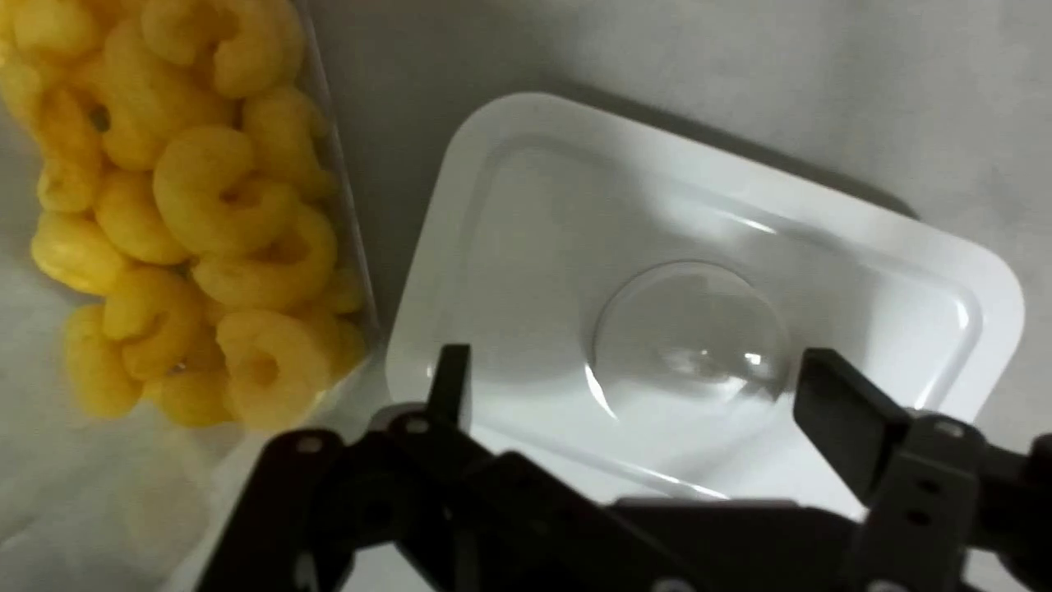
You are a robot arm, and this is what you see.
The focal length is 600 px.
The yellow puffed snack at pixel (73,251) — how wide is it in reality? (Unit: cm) 3
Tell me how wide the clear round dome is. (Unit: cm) 6
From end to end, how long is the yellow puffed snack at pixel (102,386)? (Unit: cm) 3
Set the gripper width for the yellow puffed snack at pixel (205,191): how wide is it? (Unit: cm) 3
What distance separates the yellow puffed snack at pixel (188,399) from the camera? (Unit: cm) 18
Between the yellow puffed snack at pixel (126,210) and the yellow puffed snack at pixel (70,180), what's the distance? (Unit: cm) 2
